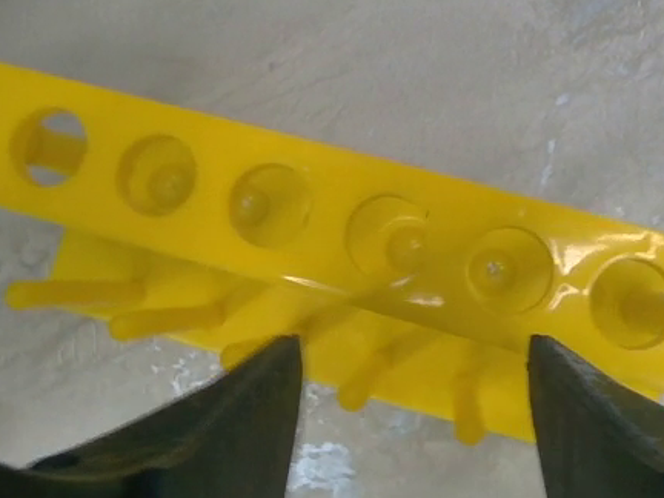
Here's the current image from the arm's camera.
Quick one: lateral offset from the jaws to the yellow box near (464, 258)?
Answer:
1.3 centimeters to the right.
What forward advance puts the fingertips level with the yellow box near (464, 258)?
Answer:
Roughly 2.8 centimeters.
